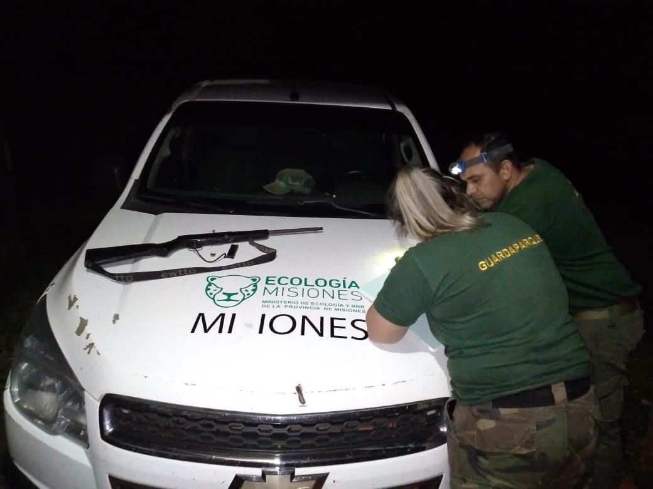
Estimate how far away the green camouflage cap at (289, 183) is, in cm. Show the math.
Edge pixels: (263, 186), (315, 185)
Physical size ≈ 27.7 cm
Size in the image = √((315 - 263)² + (186 - 185)²) = 52 px
Focal length ≈ 610 px
Depth = focal length · physical size / size in the image = 610 · 27.7 / 52 = 324.9 cm
